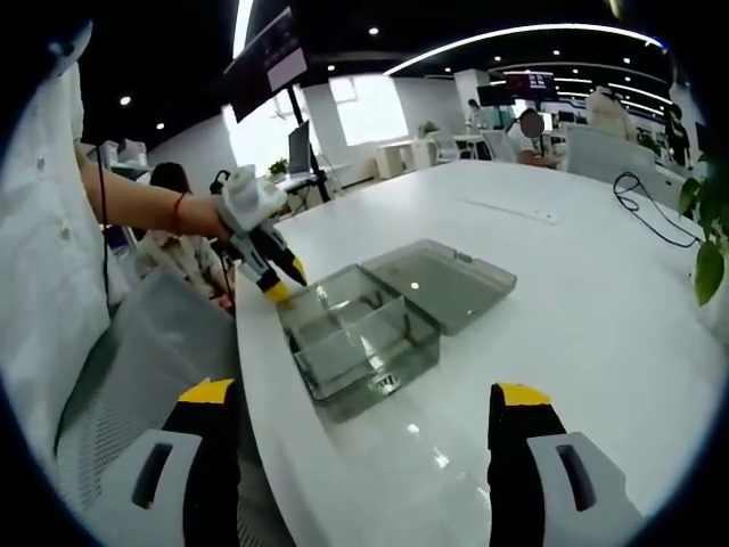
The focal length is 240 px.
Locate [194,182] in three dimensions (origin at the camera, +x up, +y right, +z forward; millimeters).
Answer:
(1937, -3433, 3667)

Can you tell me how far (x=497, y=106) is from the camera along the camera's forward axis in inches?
96.04

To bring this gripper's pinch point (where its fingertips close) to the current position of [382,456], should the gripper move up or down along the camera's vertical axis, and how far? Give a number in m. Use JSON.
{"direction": "down", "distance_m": 0.071}

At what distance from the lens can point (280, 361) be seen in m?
0.256

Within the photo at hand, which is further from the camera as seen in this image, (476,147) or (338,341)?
(476,147)

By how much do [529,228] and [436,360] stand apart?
33.3 centimetres

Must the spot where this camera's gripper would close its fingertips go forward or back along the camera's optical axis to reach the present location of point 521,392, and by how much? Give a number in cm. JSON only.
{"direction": "back", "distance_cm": 4.4}

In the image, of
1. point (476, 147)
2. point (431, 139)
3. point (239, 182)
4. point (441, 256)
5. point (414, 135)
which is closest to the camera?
point (239, 182)

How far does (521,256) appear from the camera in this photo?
304mm

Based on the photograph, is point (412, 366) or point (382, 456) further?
point (412, 366)

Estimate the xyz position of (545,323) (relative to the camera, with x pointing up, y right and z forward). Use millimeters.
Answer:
(-46, 189, 201)

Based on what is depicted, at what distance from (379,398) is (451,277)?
162 millimetres

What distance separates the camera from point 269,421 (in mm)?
190

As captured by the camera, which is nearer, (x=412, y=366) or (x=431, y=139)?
(x=412, y=366)

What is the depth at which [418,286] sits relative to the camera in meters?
0.272

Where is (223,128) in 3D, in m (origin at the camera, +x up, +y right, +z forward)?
(3.009, -2.816, 3.495)

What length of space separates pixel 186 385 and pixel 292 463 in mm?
141

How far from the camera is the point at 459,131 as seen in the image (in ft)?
16.870

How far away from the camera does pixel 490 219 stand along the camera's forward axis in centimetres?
43.4

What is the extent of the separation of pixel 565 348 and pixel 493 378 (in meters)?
0.085

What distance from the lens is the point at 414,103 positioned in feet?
15.092

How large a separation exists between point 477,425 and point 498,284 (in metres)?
0.154

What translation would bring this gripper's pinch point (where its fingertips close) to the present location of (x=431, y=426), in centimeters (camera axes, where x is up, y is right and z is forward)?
(-5.3, 4.7, 3.2)

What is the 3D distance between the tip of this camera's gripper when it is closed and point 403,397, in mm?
79

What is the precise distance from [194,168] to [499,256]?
533.8 cm

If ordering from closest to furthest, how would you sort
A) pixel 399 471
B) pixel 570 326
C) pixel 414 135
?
pixel 399 471 < pixel 570 326 < pixel 414 135

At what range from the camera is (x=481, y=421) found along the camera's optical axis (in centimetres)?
14.8
